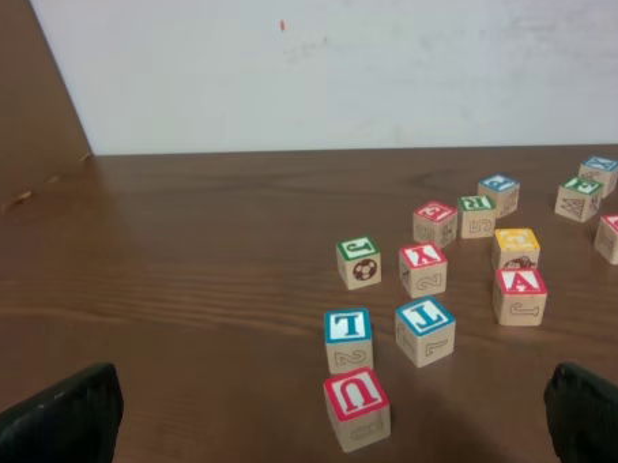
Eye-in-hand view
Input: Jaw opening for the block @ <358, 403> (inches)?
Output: 1.3
